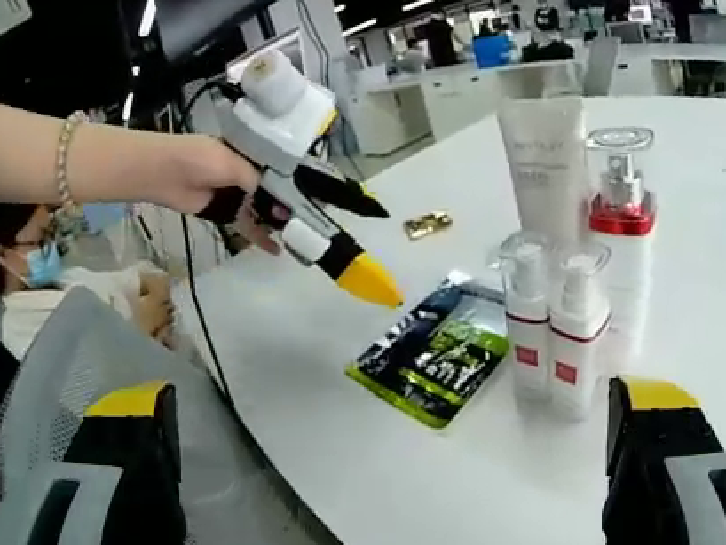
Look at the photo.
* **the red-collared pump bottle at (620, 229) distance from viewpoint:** 16.0 cm
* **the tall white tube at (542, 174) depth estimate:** 19.2 cm
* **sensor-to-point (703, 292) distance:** 22.7 cm
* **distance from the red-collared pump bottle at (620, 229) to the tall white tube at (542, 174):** 5.6 cm
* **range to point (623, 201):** 15.7 cm
